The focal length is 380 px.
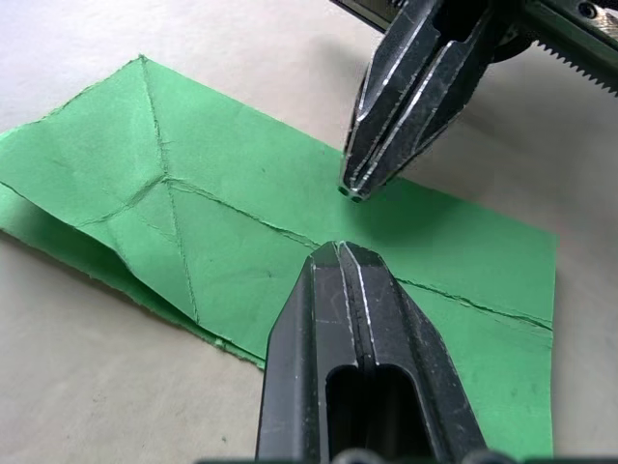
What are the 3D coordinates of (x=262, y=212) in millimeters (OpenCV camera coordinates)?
(-13, -5, 105)

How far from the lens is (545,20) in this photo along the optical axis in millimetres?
104

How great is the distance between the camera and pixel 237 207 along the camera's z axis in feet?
0.341

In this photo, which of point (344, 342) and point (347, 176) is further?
point (347, 176)

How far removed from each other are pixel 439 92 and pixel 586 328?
83mm

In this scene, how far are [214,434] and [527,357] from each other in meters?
0.082

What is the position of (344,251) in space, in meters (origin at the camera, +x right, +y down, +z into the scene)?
(0.007, 0.004, 0.080)

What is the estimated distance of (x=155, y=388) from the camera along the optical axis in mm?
85

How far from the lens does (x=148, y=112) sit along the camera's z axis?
109 millimetres

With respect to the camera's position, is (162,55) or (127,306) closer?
(127,306)

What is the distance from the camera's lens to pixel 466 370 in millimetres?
97

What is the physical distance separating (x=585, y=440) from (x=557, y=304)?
0.036 metres

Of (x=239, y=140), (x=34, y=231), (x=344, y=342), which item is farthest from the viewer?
(x=239, y=140)

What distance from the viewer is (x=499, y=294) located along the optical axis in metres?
0.108

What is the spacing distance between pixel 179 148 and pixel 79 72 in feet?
0.132

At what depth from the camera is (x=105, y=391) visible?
0.083 metres

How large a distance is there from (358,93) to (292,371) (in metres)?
0.081

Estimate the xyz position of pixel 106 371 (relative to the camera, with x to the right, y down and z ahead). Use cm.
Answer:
(-4.5, 3.1, 8.4)

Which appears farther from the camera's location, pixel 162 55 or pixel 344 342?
pixel 162 55

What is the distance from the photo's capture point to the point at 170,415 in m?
0.083

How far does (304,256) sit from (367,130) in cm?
3.8

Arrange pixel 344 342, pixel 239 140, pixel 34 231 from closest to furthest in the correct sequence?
1. pixel 344 342
2. pixel 34 231
3. pixel 239 140

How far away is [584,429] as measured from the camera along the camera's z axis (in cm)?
9.8
